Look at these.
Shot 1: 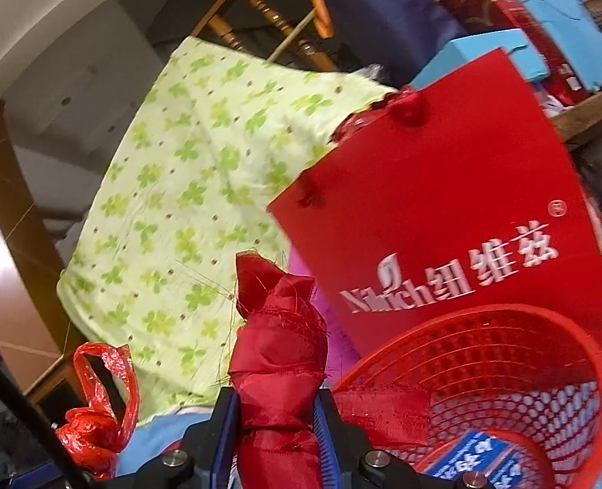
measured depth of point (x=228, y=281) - 118 cm
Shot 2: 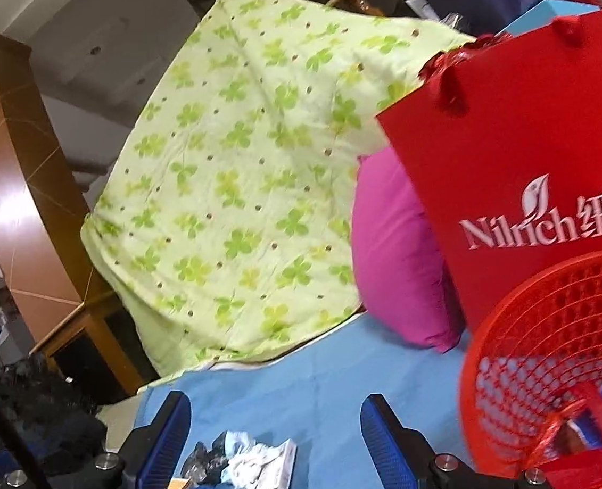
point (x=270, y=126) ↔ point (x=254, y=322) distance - 68 cm
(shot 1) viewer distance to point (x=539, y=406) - 21 cm
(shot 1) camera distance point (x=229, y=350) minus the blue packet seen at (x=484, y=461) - 86 cm
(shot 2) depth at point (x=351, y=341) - 68 cm
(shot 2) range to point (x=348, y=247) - 104 cm
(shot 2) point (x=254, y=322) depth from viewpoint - 97 cm
